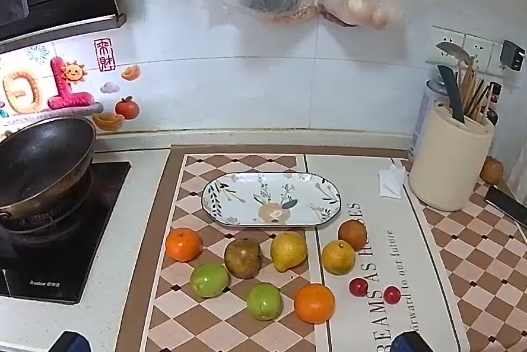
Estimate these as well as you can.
**Question:** Which object, the wok or the cream utensil holder at (451, 148), has more distance to the camera?
**Answer:** wok

**Question:** What's the z-distance of the oval plate from the camera? (Unit: cm) Digits only.
**Answer:** 74.5

**Question:** Before I go further, how long is the oval plate? (Unit: cm) Digits only.
**Answer:** 27.9

